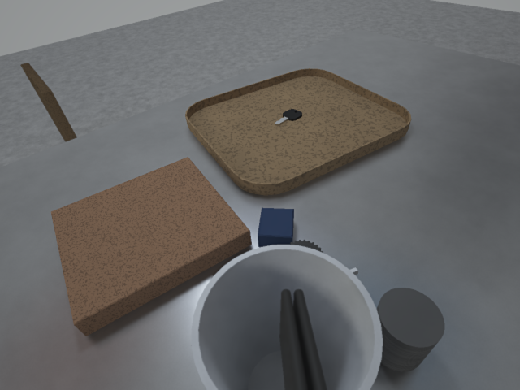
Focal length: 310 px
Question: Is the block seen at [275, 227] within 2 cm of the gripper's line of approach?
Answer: no

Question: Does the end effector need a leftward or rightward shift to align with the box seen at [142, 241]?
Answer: left

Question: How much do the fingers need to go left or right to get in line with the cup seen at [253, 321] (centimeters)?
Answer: left 1.5 cm

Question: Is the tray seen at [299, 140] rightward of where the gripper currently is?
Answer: yes

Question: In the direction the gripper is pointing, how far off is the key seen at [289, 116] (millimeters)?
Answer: 366 mm

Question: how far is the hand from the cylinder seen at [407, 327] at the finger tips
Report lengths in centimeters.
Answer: 11.6 cm

